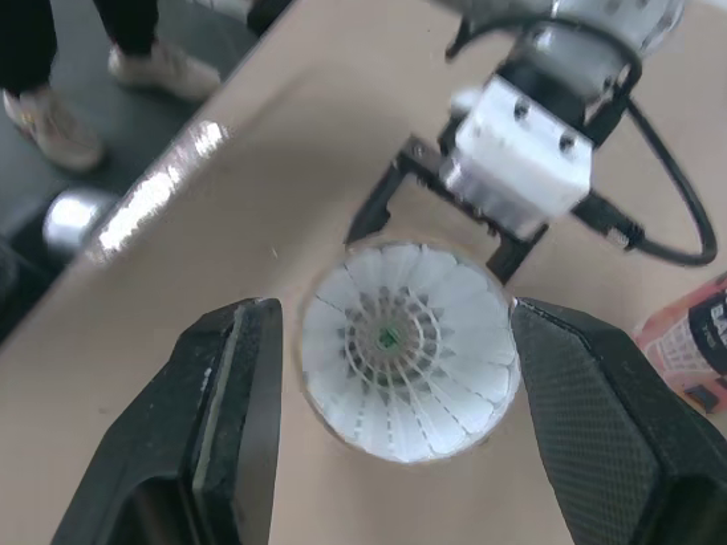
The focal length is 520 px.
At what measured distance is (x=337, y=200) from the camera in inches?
12.99

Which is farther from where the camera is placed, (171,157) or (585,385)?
(171,157)

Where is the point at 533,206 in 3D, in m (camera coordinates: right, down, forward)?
(0.060, -0.023, 0.184)

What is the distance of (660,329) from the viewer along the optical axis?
29.9 cm

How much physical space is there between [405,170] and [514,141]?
0.077 meters

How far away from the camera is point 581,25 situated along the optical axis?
0.212 meters

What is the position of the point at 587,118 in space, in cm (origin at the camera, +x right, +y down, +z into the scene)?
(9.9, -6.8, 23.3)

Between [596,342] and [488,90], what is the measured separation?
0.142 meters

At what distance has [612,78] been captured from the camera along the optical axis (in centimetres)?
22.3

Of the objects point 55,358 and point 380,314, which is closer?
point 380,314

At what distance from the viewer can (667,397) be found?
0.217ft

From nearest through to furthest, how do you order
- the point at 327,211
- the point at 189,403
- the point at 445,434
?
1. the point at 189,403
2. the point at 445,434
3. the point at 327,211

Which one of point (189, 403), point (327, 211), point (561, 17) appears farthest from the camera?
point (327, 211)

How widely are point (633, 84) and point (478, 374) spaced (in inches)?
5.88

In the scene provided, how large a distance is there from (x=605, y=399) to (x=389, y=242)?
115 mm

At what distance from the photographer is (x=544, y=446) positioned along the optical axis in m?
0.091

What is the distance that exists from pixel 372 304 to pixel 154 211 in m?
0.187

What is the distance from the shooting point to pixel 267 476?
0.075 m

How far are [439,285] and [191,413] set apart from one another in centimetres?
12.5

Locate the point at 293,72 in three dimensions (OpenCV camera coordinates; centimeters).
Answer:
(-5.1, -14.6, 37.6)

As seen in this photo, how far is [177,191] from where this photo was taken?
315 mm

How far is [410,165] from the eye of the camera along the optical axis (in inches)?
9.69

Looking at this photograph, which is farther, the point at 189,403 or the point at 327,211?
the point at 327,211
